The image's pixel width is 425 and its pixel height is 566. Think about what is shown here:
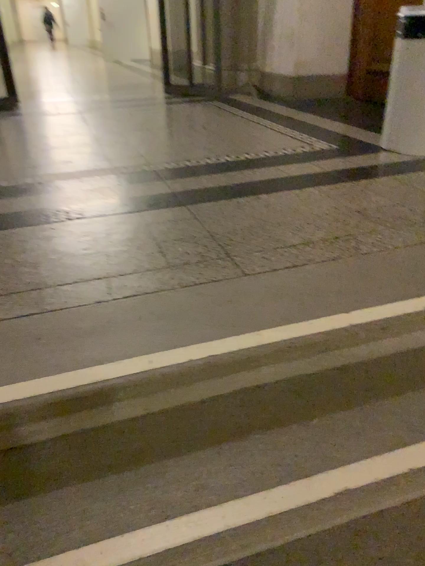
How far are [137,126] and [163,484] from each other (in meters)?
3.16

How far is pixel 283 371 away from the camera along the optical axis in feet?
4.03

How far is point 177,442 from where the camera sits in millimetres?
1055

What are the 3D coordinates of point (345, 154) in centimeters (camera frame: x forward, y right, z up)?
(268, 76, 70)

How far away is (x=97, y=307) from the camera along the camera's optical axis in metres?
1.29

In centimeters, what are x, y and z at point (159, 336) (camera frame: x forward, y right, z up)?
(115, -13, -14)

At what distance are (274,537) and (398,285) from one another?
76 centimetres

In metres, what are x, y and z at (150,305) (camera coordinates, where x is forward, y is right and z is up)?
(1.29, -0.17, -0.08)

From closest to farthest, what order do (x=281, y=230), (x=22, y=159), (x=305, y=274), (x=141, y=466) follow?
(x=141, y=466)
(x=305, y=274)
(x=281, y=230)
(x=22, y=159)

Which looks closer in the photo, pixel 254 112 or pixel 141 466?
pixel 141 466

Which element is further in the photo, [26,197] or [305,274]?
[26,197]

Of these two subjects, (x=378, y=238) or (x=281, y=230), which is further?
(x=281, y=230)

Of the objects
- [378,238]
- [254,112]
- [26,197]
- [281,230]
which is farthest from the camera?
[254,112]

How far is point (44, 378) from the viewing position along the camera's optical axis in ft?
3.36

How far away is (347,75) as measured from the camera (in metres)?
4.50

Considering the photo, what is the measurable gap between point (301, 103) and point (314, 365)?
146 inches

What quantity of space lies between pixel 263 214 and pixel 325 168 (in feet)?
2.40

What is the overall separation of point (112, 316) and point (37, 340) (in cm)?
20

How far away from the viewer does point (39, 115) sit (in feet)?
14.0

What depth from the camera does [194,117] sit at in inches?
155

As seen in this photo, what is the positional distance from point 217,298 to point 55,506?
0.64 meters

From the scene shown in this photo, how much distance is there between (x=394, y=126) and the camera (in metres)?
2.58

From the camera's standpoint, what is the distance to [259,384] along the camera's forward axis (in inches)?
47.6
